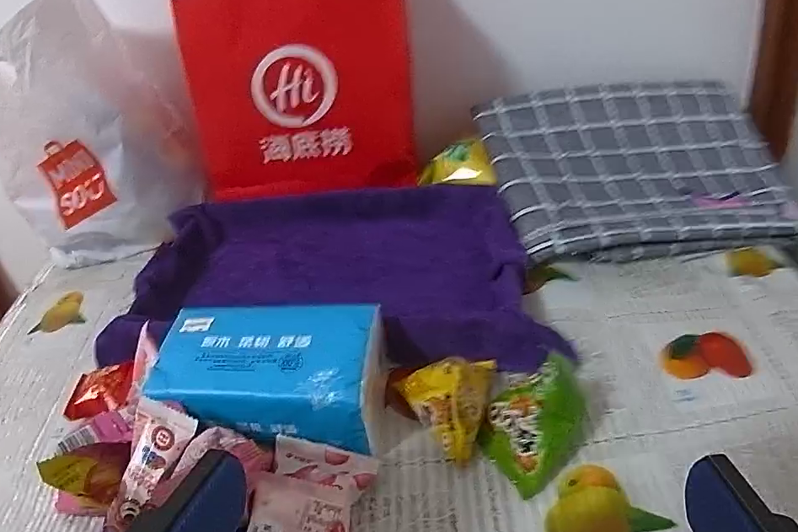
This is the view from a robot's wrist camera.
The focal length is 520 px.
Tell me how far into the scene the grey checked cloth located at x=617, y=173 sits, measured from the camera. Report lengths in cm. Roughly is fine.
Depth: 53 cm.
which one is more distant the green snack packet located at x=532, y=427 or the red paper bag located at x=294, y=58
The red paper bag sits farther back.
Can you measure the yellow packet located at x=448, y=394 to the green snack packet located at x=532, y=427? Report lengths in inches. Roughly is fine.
It comes to 2 in.
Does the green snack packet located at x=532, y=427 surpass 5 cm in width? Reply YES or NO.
YES.
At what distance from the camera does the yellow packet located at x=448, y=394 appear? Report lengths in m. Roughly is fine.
Somewhere near 0.30 m.
